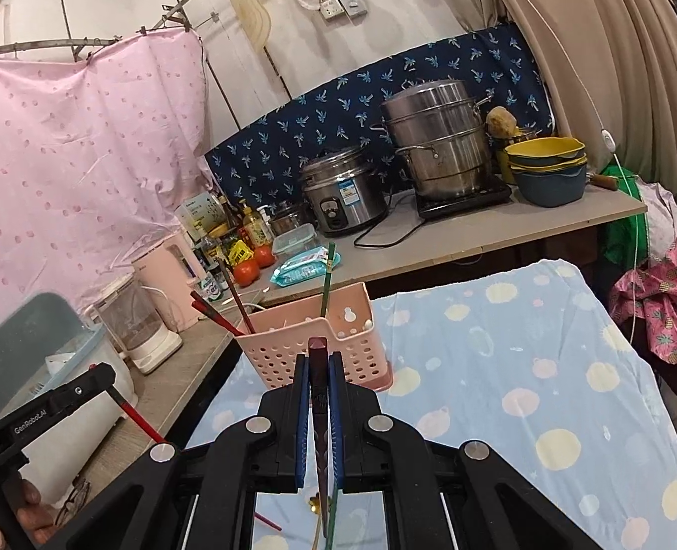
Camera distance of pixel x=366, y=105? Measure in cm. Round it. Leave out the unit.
104

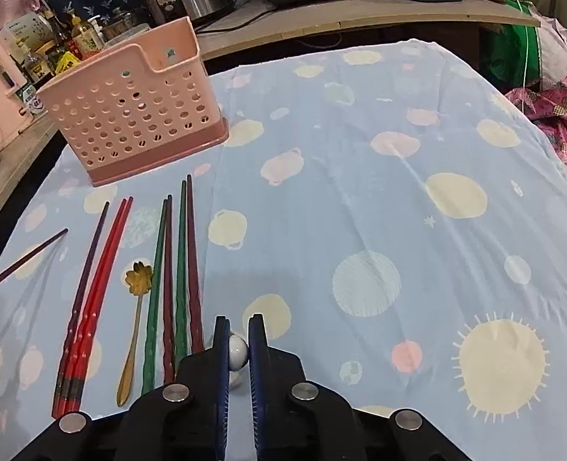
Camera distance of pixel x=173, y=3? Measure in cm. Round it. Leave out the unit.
72

